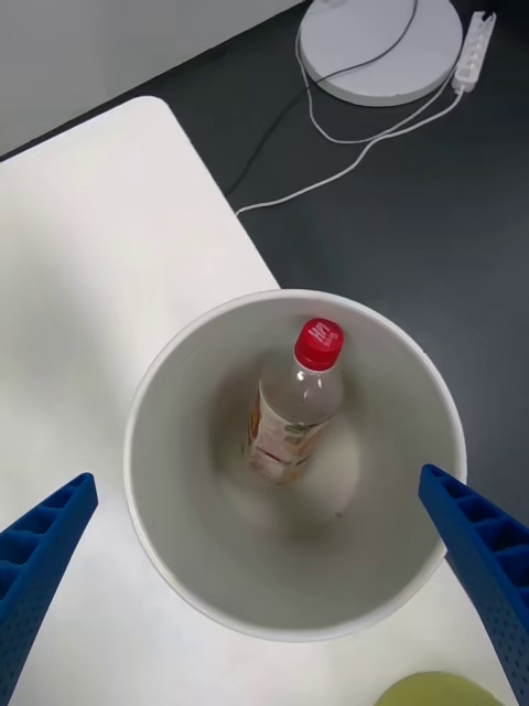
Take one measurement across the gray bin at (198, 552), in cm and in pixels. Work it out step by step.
Physical span ≈ 20.4 cm
Edges: (243, 632), (341, 298)
Span in the image = √((341 - 243)² + (632 - 298)²) = 348 px
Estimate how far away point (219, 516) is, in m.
0.377
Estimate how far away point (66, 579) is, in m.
0.463
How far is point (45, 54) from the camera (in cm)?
129.2
